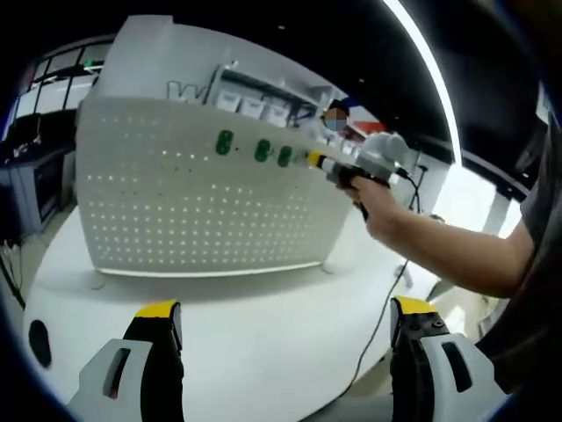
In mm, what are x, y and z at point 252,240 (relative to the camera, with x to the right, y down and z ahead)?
(-74, 61, 441)

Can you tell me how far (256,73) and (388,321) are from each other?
3112 mm

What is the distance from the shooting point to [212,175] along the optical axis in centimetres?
32.0

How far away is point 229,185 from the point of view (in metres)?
0.35

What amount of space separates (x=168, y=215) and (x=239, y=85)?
2.63 meters

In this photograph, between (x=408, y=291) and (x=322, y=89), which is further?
(x=322, y=89)

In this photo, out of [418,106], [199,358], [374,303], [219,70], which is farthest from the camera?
[418,106]

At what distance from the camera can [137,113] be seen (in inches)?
7.80

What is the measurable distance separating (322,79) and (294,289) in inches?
140.91

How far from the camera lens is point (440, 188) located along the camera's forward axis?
12.381 ft

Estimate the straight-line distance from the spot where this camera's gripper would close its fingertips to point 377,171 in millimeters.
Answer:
228

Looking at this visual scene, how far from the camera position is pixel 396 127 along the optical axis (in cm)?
381.5

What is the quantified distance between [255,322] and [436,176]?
576.3cm

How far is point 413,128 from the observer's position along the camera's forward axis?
3470 millimetres

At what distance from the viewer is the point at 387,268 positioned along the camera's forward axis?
29.63 inches

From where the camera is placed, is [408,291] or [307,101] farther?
[307,101]

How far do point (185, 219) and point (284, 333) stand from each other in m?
0.31

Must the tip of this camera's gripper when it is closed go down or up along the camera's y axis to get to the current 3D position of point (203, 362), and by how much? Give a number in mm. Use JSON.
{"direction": "down", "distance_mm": 203}

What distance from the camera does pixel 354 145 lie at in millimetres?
3201

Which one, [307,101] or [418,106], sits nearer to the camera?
[307,101]

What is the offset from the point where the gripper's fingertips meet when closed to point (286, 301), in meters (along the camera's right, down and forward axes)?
(0.011, 0.167, 0.308)

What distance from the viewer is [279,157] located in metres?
0.37

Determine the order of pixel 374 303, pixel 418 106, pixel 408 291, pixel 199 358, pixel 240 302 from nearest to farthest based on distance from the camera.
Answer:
pixel 199 358
pixel 240 302
pixel 374 303
pixel 408 291
pixel 418 106

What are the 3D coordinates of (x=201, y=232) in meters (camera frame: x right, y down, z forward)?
(-0.172, 0.037, 0.364)

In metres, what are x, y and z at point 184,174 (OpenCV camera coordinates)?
(-0.175, -0.072, 0.294)

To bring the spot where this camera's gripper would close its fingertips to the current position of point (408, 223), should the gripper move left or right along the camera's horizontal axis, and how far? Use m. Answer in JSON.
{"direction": "right", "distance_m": 0.168}

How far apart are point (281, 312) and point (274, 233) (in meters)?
0.20
